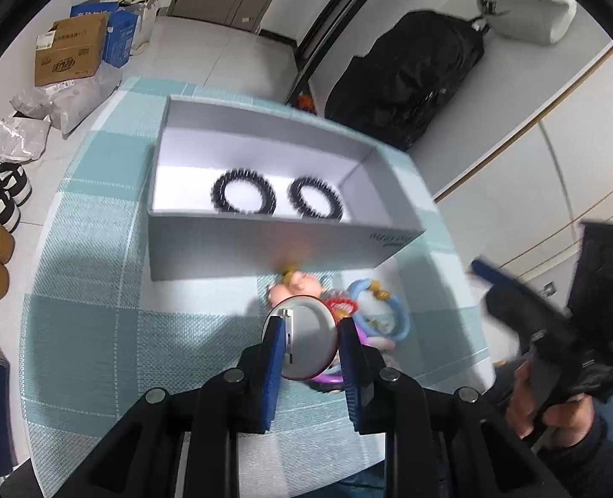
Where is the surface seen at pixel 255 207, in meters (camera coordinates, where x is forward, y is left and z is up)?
(0.194, 0.039, 0.031)

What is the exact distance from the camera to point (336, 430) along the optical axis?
5.37 inches

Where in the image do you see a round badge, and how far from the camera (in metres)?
(310, 348), 0.113 metres

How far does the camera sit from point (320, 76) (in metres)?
1.138

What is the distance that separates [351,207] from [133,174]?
0.195 meters

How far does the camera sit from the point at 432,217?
13.48 inches

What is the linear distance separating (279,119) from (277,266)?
0.346 feet

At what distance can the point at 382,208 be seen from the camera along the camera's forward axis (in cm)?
22.0

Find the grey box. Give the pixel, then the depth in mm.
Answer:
[268, 244], 136 mm

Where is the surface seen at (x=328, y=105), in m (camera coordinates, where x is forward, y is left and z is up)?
(0.637, -0.058, 0.391)

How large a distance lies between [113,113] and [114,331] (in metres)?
0.198

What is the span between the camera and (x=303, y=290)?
0.158 meters

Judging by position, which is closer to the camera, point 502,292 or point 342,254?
point 502,292

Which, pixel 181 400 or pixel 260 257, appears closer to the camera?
pixel 181 400

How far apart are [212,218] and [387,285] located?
0.173 metres

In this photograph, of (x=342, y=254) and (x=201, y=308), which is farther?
(x=342, y=254)

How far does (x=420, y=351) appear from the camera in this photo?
0.673 feet

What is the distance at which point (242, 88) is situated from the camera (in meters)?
1.089

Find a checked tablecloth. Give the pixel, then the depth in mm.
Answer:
(98, 312), 106 mm

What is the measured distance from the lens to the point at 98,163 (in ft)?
0.471
